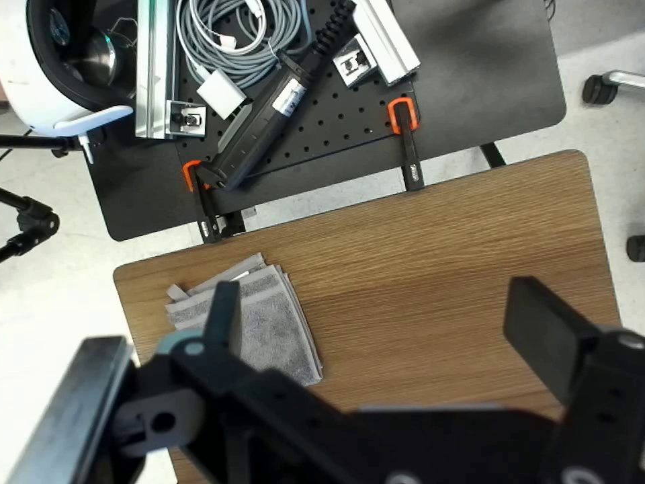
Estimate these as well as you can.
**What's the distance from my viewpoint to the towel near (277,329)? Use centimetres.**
64.5 centimetres

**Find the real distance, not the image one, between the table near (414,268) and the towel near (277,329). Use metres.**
0.195 metres

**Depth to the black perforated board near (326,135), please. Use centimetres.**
61.3 centimetres

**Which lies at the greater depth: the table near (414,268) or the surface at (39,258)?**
the surface at (39,258)

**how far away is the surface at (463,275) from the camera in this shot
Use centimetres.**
63.3 centimetres

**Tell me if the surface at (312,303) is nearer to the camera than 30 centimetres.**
nope

